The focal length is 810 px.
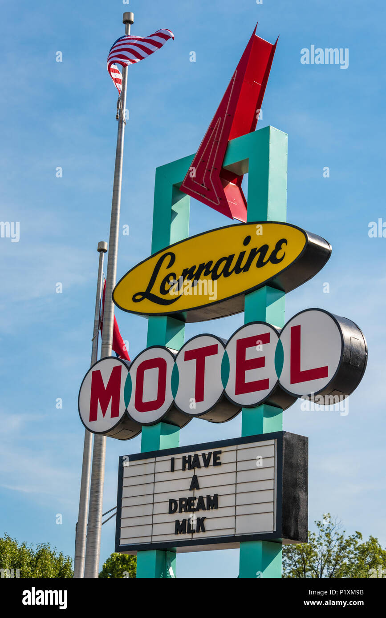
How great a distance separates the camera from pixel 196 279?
13953 millimetres

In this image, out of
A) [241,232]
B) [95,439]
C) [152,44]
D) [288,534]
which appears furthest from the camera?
[152,44]

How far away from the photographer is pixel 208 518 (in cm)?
1219

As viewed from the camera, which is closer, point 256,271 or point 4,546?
point 256,271

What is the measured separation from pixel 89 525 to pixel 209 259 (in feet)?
24.4

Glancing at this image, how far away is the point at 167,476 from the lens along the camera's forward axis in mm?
13109

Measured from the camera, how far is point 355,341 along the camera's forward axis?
454 inches

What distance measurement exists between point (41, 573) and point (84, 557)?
24.3 metres

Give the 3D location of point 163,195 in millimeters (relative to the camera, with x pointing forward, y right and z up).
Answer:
(15391, -565, 2155)

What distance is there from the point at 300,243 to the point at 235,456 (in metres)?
3.35

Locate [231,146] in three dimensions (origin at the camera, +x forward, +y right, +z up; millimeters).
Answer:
(14266, 680, 2865)

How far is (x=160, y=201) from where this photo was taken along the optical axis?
50.5 ft

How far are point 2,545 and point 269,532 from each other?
35439mm

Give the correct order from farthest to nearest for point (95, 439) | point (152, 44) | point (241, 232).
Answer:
point (152, 44) → point (95, 439) → point (241, 232)

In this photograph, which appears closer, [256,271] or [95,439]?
[256,271]

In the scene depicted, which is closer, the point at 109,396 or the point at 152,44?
the point at 109,396

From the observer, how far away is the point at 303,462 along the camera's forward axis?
11.8 meters

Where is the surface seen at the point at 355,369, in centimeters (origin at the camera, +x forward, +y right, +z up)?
(1145, 228, -86)

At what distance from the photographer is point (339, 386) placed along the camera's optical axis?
11398 mm

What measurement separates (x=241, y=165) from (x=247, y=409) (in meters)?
4.44

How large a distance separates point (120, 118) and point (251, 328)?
1078cm

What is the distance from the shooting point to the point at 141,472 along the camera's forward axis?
1357 cm

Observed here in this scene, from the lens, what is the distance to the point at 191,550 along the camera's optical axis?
42.1ft
